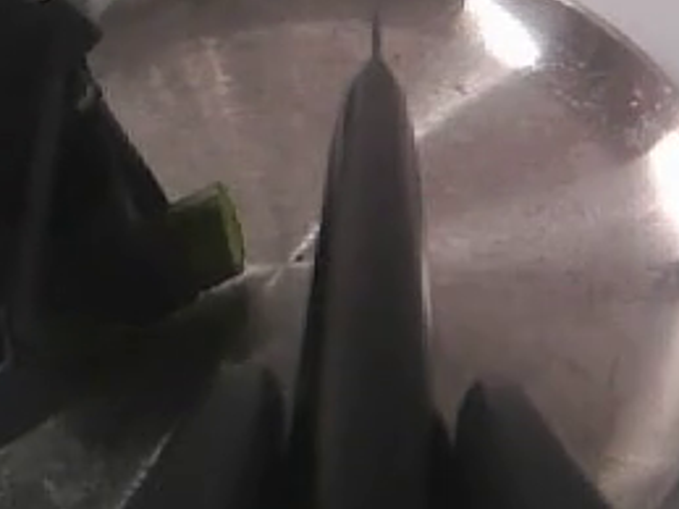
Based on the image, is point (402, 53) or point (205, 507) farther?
point (402, 53)

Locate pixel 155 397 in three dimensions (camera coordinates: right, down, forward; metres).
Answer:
(-0.051, 0.039, 0.366)

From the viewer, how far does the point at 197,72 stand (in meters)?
0.435

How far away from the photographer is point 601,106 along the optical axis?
1.349 feet

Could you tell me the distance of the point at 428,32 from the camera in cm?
43.7

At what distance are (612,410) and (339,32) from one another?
0.541ft

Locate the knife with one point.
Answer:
(373, 211)

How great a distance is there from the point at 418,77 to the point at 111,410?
0.149m

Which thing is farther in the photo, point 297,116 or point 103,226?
point 297,116

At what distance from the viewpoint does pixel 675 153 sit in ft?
1.302

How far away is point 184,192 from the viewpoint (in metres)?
0.405

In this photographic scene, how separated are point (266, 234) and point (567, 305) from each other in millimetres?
93

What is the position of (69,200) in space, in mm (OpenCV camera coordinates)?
(-66, -13, 317)

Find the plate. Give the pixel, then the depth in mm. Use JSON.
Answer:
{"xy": [580, 211], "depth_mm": 389}

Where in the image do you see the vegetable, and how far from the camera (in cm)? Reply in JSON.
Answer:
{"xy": [211, 232], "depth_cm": 36.0}

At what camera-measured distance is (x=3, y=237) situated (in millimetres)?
303

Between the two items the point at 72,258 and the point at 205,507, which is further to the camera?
the point at 72,258

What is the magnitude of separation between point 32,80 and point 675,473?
0.190 metres

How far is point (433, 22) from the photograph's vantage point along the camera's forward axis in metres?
0.439

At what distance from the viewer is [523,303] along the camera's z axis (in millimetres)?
373
